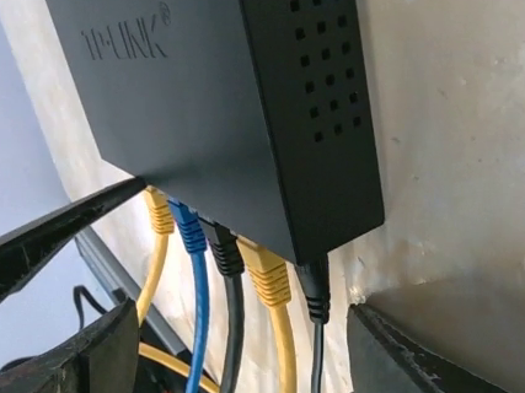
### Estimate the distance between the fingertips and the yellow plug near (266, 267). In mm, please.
17 millimetres

